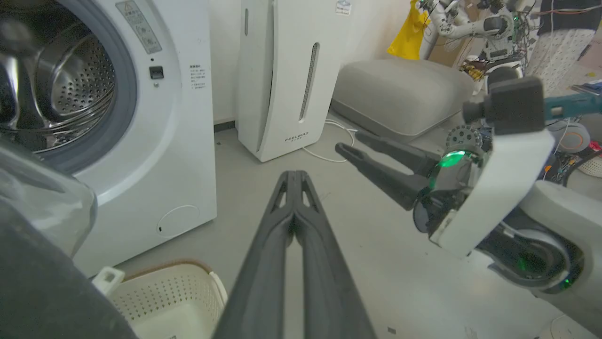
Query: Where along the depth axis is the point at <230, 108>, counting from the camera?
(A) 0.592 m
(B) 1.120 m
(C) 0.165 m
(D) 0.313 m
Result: (B)
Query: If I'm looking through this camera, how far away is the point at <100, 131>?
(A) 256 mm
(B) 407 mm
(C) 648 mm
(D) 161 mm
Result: (B)
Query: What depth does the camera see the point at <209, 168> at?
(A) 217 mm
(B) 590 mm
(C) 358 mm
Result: (B)
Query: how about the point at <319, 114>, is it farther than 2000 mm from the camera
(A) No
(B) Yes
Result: (A)
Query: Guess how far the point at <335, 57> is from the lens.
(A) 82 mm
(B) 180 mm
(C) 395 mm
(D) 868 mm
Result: (D)
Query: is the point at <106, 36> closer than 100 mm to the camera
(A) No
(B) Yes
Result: (A)
